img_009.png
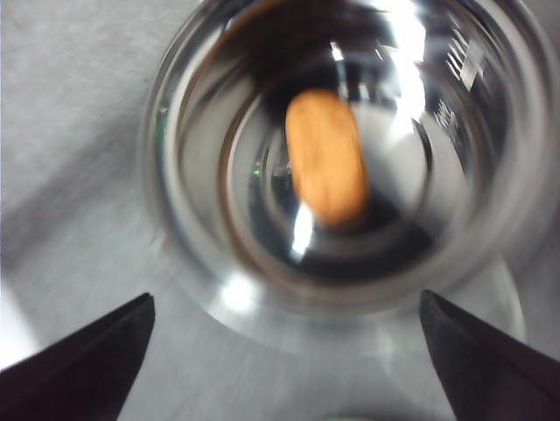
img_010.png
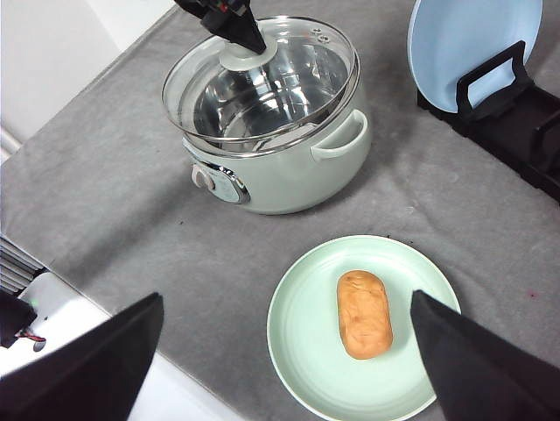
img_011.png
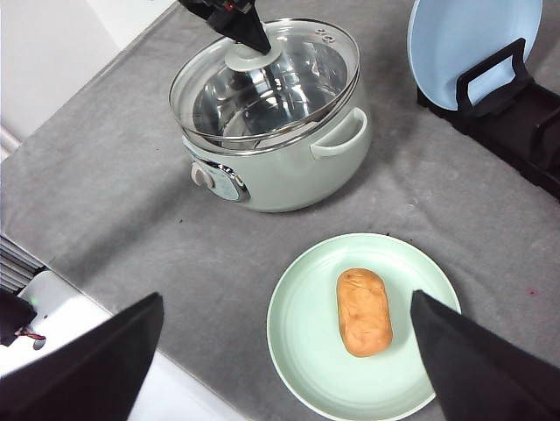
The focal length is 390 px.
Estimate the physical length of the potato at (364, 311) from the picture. Around 90 mm long.
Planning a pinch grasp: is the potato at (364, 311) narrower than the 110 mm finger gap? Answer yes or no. yes
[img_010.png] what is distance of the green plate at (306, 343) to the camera Estimated at 431 mm.
